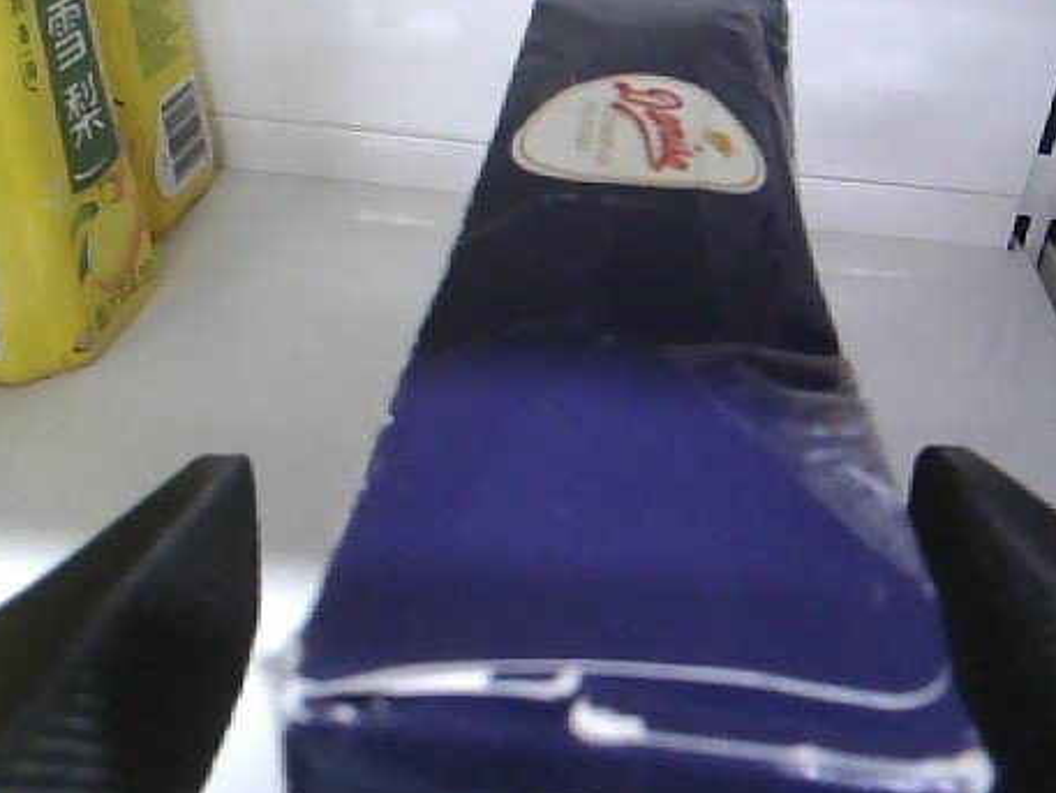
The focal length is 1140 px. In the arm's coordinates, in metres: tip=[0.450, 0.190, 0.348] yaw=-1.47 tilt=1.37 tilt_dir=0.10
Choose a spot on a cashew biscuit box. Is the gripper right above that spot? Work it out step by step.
Cashew biscuit box: pixel (625, 609)
Spot straight below the gripper: (584, 535)
Offset right in the image ≈ 0.000 m
Offset up in the image ≈ -0.038 m
Image right, in the arm's axes = (cos(yaw), sin(yaw)) = (cos(-1.47), sin(-1.47)) = (0.101, -0.995)
Image up, in the arm's axes = (-sin(yaw), cos(yaw)) = (0.995, 0.101)
Move = offset right * image right + offset up * image up = 0.000 * (0.101, -0.995) + (-0.038) * (0.995, 0.101) = (-0.038, -0.004) m
New position = tip + move = (0.450, 0.190) + (-0.038, -0.004) = (0.412, 0.186) m
Length of the move = sqrt((-0.038)^2 + (-0.004)^2) = 0.038 m
Lined up (within 0.02 m)? 0.038 >= 0.02, so no
